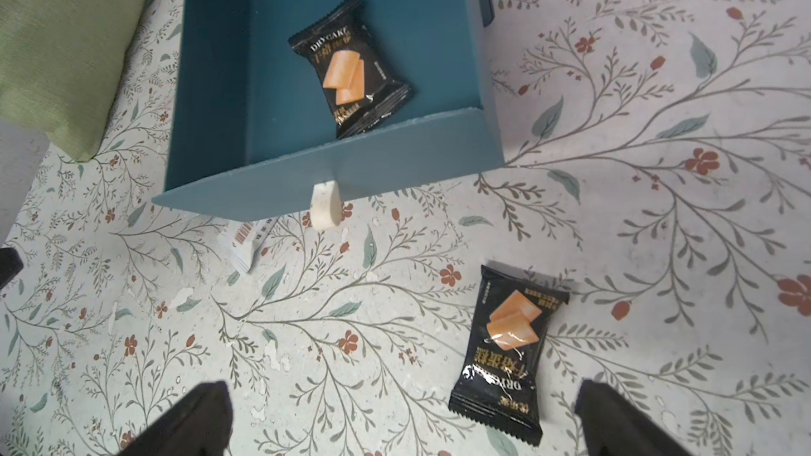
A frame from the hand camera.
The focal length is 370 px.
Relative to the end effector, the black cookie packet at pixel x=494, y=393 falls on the right.
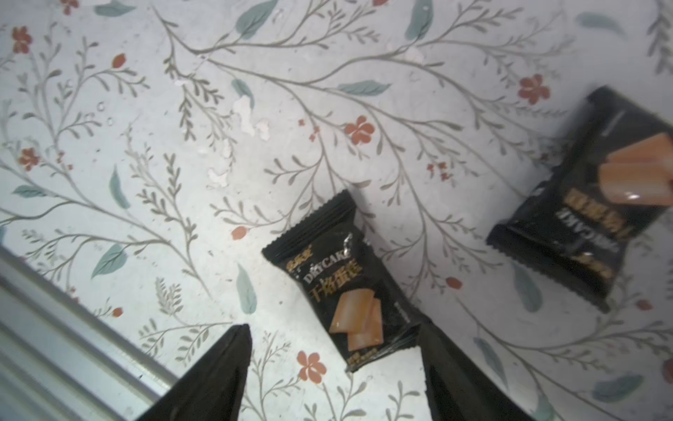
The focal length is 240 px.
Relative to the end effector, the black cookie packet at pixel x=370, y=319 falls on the right.
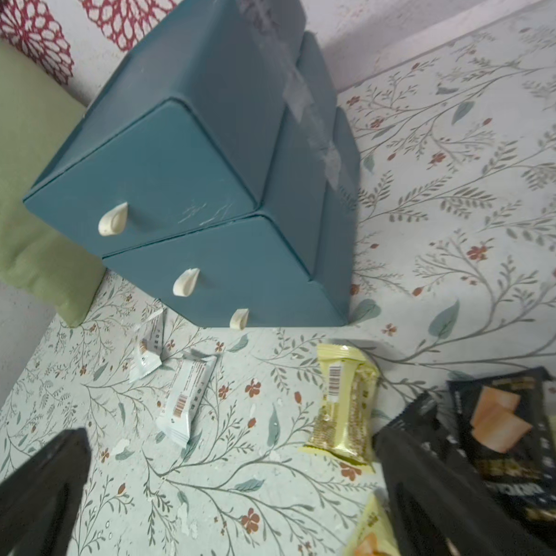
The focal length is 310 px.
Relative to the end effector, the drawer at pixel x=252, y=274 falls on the right.
